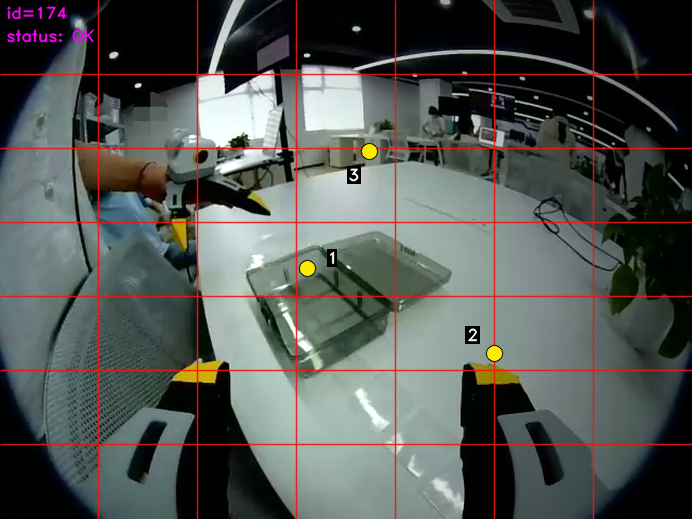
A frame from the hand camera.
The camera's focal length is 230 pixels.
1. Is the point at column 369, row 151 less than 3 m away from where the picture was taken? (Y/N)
N
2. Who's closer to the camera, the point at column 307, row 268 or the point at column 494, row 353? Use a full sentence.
The point at column 307, row 268 and the point at column 494, row 353 differ in depth, and the closer of them is the point at column 494, row 353.
